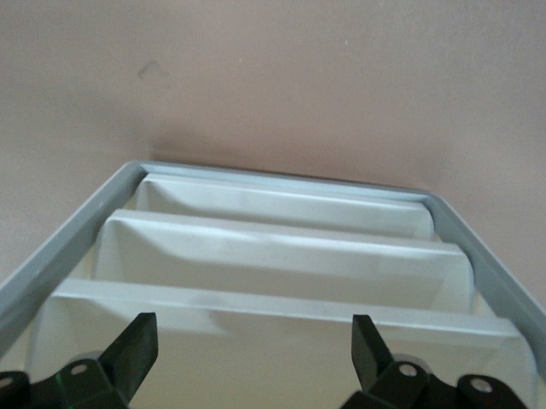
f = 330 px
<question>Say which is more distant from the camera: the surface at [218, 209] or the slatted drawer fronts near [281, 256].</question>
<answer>I'd go with the surface at [218, 209].</answer>
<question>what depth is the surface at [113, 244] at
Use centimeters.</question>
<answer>Somewhere near 22.0 cm.</answer>
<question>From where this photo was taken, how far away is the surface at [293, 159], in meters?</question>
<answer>0.296 m.</answer>
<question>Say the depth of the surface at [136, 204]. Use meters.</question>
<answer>Approximately 0.264 m.</answer>
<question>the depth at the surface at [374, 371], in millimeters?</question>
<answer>Depth: 116 mm.</answer>
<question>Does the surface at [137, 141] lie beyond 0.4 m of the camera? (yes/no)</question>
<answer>No</answer>
